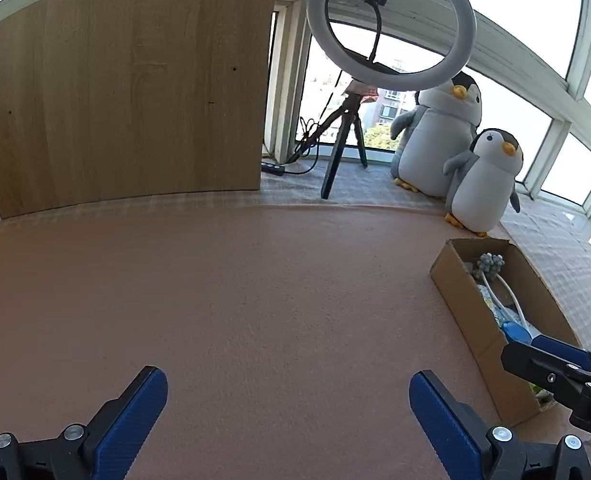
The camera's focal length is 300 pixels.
The distance from the camera to pixel (400, 323) is 334 mm.
Comparing pixel (262, 185) and pixel (316, 267), the more distant object is pixel (262, 185).
Between pixel (226, 469) and pixel (79, 365), the greater distance from the camera belongs to pixel (79, 365).
Depth-wise, of pixel (215, 334) and pixel (234, 181), the nearer is pixel (215, 334).
A straight line from pixel (234, 181) to pixel (400, 323) would be 346 mm long.
